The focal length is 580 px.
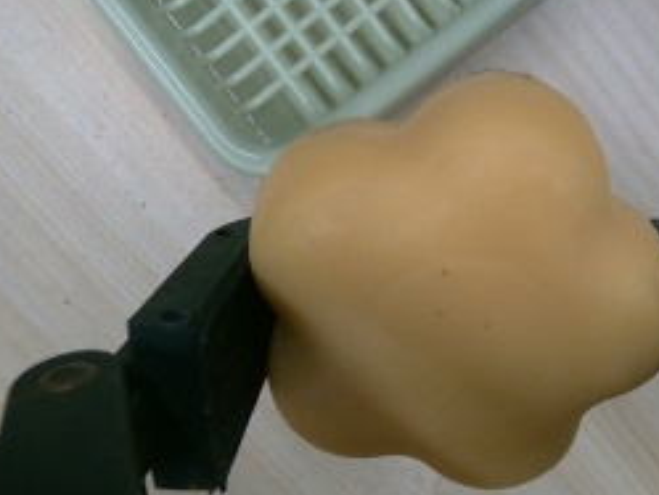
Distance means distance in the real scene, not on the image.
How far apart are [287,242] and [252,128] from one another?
0.311 feet

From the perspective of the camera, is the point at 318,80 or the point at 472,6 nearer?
the point at 472,6

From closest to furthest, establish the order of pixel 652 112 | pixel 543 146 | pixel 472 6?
pixel 543 146 < pixel 472 6 < pixel 652 112

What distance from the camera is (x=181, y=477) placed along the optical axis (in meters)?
0.076

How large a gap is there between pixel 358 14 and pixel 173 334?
4.98 inches

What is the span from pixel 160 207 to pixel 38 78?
5.5 cm

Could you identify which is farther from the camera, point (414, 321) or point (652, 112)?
point (652, 112)

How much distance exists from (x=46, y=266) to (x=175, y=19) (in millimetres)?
93

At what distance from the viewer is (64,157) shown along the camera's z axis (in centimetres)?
19.5

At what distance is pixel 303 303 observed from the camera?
0.080 metres

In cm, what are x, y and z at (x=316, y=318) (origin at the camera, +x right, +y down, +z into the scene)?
(-0.1, 1.0, 8.0)

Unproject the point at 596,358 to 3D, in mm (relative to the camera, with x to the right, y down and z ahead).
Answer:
(34, 14, 71)

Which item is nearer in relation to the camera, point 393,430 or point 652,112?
point 393,430

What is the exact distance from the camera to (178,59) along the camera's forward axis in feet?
0.511

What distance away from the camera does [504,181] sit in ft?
0.222

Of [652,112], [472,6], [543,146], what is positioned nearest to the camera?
[543,146]

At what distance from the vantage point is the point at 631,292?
0.070 metres

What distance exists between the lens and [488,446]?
0.079 m

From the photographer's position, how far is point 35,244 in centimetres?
20.1

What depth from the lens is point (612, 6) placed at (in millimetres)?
166

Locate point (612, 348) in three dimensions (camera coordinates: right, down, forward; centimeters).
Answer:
(3.6, 1.3, 7.0)

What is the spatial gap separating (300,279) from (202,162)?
0.401 feet

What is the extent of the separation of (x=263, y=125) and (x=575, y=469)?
0.155 meters
